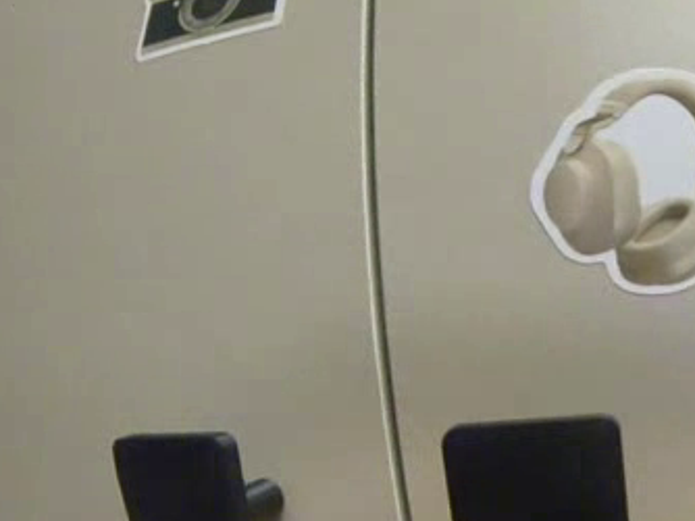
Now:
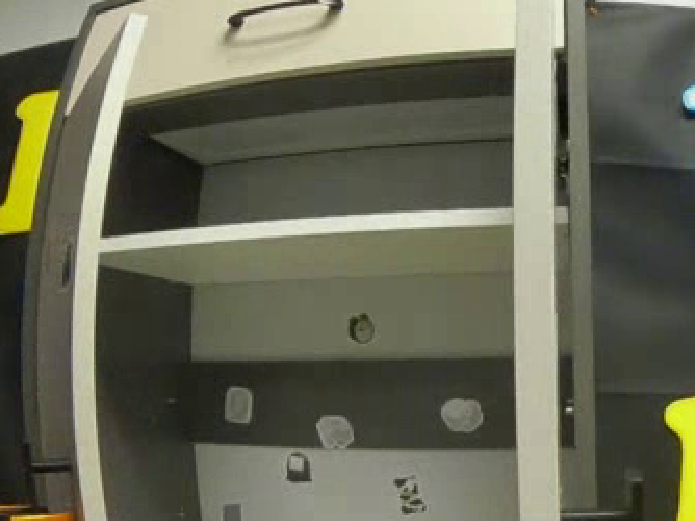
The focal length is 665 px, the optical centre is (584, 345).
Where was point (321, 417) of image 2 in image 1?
hidden
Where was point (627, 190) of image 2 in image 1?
out of view
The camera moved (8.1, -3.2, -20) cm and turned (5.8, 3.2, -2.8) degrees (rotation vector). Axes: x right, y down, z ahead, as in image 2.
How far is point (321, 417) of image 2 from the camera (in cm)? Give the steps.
Same point in image 1: hidden, so can't triangulate
Depth by eye ≈ 72.1 cm
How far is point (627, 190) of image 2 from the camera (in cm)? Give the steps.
Same point in image 1: out of view, so can't triangulate
Depth by eye ≈ 90.9 cm
